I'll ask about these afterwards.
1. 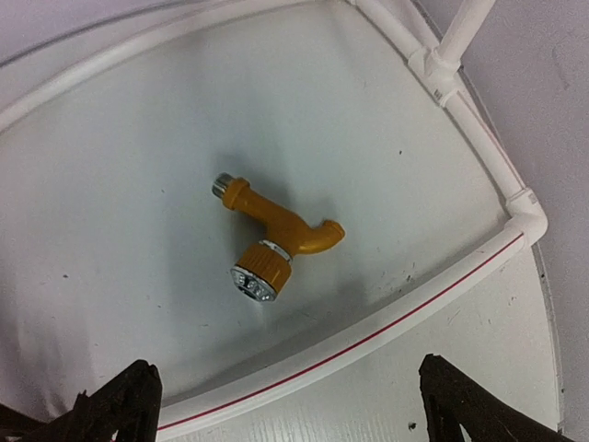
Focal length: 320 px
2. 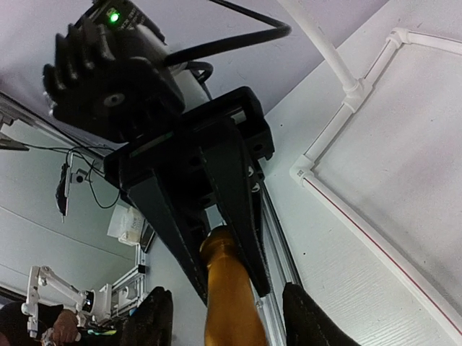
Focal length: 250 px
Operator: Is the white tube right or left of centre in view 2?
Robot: Right
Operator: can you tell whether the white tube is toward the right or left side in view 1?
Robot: Right
